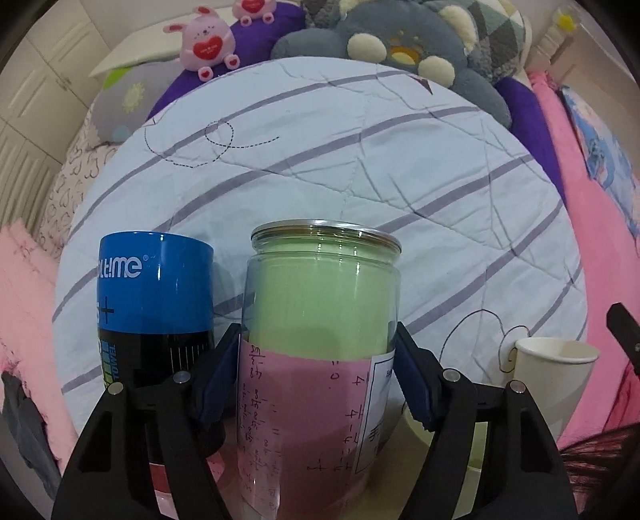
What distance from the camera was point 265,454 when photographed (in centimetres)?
7.4

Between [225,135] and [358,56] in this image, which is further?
[358,56]

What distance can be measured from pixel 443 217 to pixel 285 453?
0.16 m

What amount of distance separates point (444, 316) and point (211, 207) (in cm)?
16.2

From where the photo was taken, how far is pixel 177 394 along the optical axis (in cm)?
6.3

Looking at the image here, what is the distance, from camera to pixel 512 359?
0.424 ft

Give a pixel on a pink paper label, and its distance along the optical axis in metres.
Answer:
[307,407], 0.075 metres

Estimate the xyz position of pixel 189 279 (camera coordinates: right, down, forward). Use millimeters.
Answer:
(-54, 7, 95)

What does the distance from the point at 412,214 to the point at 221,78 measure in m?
0.21

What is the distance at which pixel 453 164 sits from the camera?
0.15 m

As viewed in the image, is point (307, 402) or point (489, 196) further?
point (489, 196)

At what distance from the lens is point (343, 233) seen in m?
0.08

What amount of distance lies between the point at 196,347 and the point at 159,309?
0.077 ft

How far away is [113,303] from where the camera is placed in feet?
0.25

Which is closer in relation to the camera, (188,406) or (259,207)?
(188,406)

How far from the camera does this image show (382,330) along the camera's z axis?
87 millimetres

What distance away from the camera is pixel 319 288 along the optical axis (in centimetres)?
8.1

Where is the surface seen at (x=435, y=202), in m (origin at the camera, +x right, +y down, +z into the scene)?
(0.081, -0.041, 0.148)
